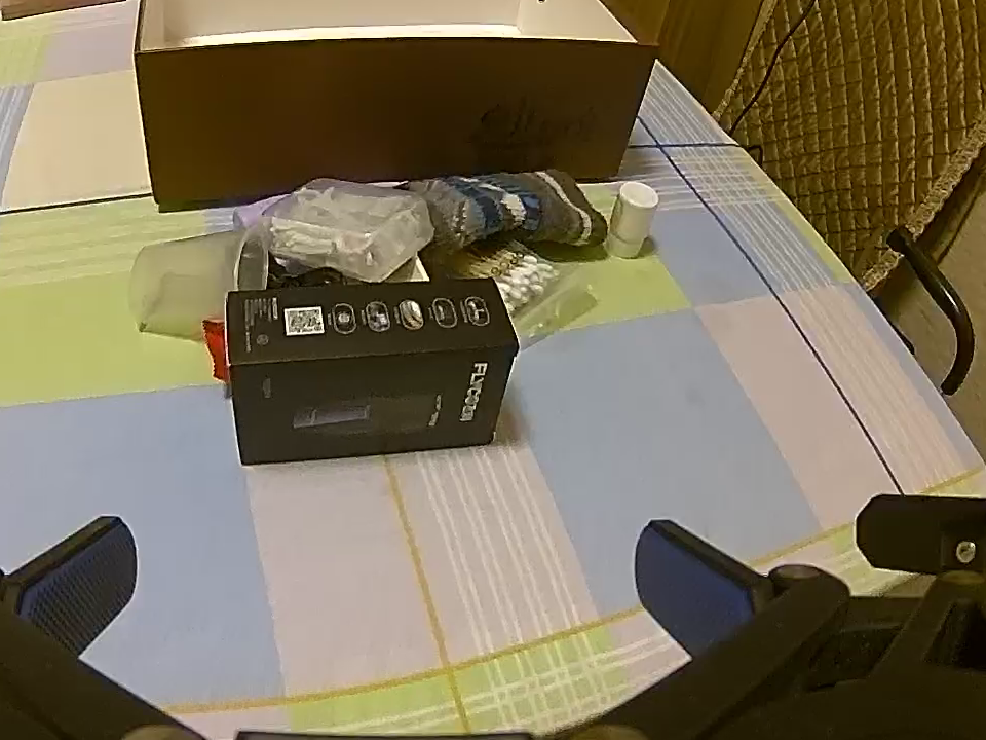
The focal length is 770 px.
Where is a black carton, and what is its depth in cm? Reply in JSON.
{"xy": [334, 371], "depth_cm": 32.8}
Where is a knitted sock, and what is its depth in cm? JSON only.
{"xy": [539, 205], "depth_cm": 46.0}
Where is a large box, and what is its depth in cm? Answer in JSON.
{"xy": [385, 46], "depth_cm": 43.7}
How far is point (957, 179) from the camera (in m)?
0.728
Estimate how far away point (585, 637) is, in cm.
32.3
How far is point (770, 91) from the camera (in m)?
1.017
